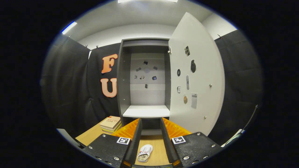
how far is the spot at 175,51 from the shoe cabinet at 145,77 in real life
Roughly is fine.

~16 inches

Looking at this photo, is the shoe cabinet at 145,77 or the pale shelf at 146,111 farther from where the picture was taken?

the shoe cabinet

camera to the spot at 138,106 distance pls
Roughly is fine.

~26 inches

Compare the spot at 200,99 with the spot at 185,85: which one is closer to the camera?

the spot at 200,99

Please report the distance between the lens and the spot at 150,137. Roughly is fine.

~21 inches

